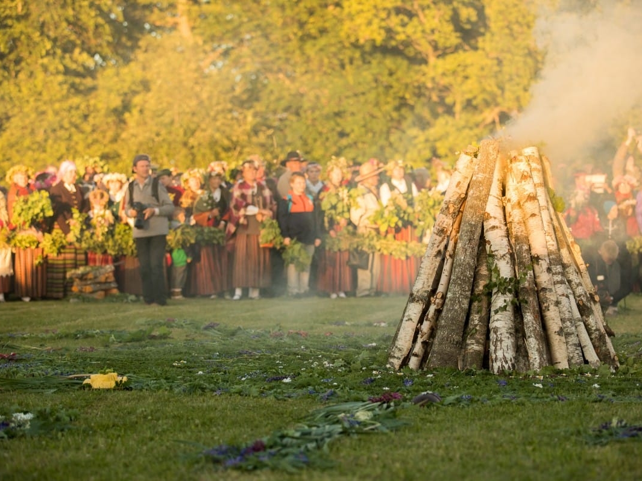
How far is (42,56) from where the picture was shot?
38.9m

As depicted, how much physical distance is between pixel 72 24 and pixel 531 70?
59.0 ft

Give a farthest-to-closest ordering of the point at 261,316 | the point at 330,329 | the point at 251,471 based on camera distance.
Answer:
1. the point at 261,316
2. the point at 330,329
3. the point at 251,471

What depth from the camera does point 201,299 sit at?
73.1ft

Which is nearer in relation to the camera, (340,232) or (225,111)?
(340,232)

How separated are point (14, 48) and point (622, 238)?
2553 centimetres

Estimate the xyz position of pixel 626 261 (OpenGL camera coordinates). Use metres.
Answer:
(5.53, -0.38, -18.54)

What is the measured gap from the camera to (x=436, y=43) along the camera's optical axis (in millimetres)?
39282

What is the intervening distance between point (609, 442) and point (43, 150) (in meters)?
34.3

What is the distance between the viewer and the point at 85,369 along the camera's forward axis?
10.1 meters

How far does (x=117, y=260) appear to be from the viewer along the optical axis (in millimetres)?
23086

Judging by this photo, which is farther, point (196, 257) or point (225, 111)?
point (225, 111)

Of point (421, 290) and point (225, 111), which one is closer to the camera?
point (421, 290)

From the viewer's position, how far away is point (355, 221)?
23.6m

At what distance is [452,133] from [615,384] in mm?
28985

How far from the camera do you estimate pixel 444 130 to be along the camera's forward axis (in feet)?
121

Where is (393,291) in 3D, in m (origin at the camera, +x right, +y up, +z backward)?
(1.66, -1.17, -23.46)

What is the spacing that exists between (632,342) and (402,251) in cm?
1141

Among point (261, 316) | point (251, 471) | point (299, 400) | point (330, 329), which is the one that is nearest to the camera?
point (251, 471)

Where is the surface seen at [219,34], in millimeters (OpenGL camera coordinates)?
(-4023, 8144, -40752)

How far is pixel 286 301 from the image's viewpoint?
21.2 m

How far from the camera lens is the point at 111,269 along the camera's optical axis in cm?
2209

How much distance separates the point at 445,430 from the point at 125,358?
5273 mm
